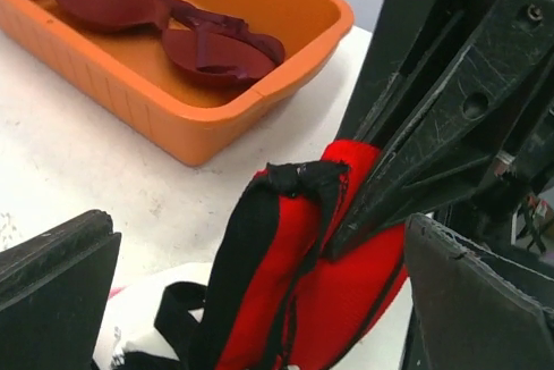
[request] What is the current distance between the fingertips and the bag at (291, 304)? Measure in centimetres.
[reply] roughly 5.9 centimetres
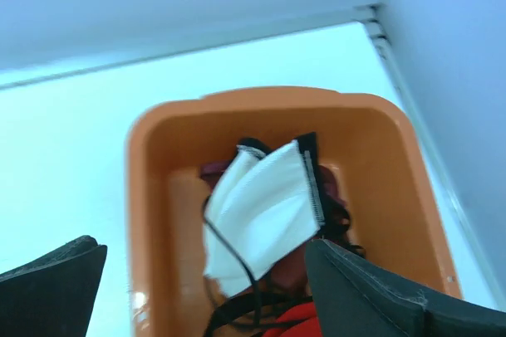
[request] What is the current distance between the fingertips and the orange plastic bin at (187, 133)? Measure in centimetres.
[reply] roughly 22.9 centimetres
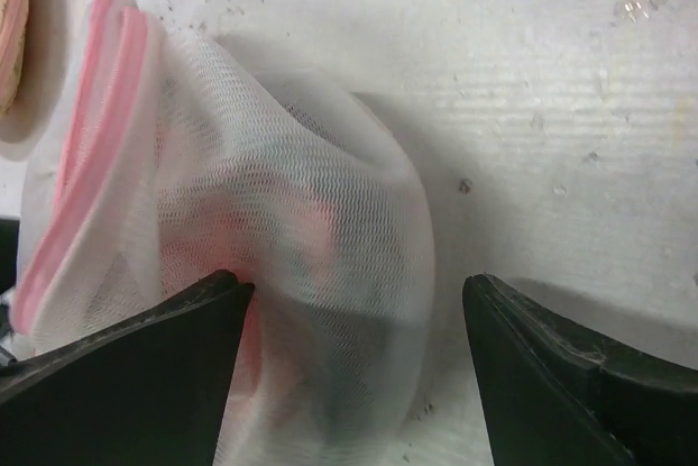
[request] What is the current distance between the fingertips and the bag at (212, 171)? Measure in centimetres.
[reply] roughly 5.2 centimetres
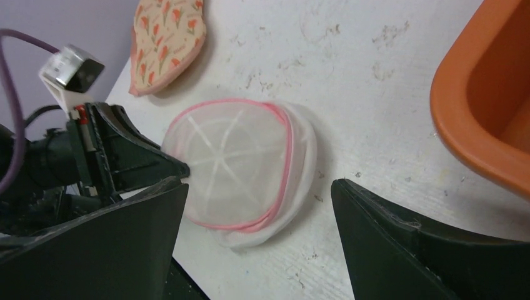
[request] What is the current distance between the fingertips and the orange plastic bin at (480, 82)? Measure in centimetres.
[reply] roughly 13.3 centimetres
